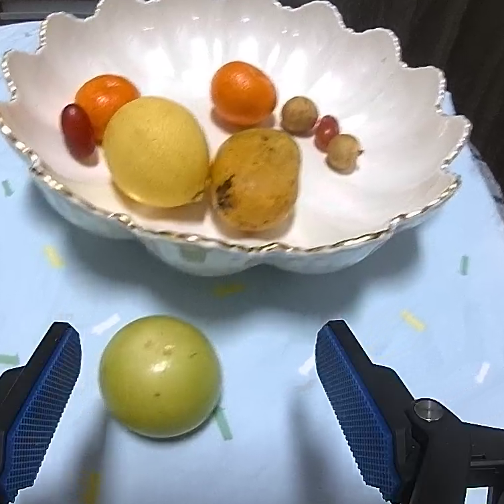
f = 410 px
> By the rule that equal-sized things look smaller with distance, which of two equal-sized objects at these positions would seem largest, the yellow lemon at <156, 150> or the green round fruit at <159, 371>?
the green round fruit
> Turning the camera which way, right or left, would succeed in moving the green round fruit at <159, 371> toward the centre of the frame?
left
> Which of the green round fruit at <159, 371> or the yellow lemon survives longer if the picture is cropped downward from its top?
the green round fruit
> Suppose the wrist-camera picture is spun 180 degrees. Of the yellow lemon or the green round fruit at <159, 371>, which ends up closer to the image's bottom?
the yellow lemon
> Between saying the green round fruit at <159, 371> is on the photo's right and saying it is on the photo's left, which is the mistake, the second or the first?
the first
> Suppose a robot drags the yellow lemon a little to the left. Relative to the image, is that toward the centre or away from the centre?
away from the centre
